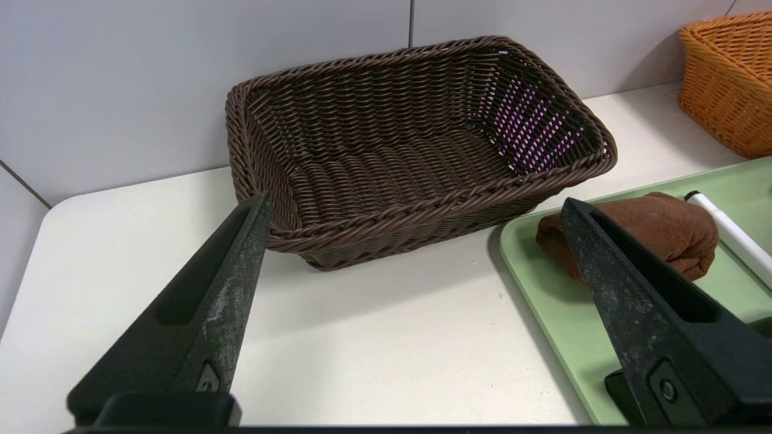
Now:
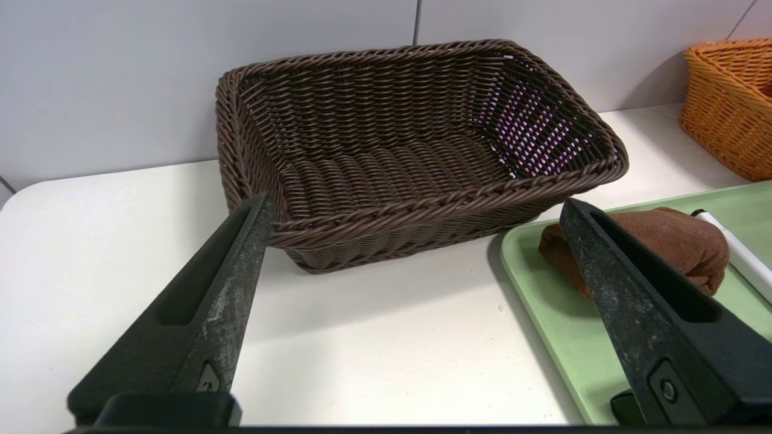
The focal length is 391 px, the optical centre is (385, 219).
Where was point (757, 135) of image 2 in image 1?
[754, 115]
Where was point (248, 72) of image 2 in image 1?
[254, 85]
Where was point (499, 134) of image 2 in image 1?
[497, 127]
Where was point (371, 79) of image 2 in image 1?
[371, 83]
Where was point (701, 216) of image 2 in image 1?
[694, 198]
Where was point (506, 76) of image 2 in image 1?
[501, 71]
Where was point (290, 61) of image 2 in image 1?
[292, 71]
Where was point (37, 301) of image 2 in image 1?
[80, 306]
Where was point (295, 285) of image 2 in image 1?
[306, 282]
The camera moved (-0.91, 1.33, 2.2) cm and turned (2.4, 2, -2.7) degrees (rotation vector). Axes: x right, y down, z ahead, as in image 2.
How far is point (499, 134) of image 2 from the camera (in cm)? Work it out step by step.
Same point in image 1: (497, 127)
Lens distortion: small
With the camera's turn undone = (497, 127) rotated by (-2.4, -2, 2.7) degrees = (485, 150)
Parallax in y = 150 - 134 = 16 px
Pixels from centre = 150 - 219 = -69 px
Depth = (focal length · move down - pixels from centre · move ahead) / parallax = (391 · 1.33 - (-69) · 2.2) / 16 = (520.03 - (-151.8)) / 16 = 671.83 / 16 = 42.0 cm
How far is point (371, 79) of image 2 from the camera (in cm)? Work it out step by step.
Same point in image 1: (371, 83)
Lens distortion: small
With the camera's turn undone = (371, 83) rotated by (-2.4, -2, 2.7) degrees = (364, 100)
Parallax in y = 100 - 79 = 21 px
Pixels from centre = 100 - 219 = -119 px
Depth = (focal length · move down - pixels from centre · move ahead) / parallax = (391 · 1.33 - (-119) · 2.2) / 21 = (520.03 - (-261.8)) / 21 = 781.83 / 21 = 37.2 cm
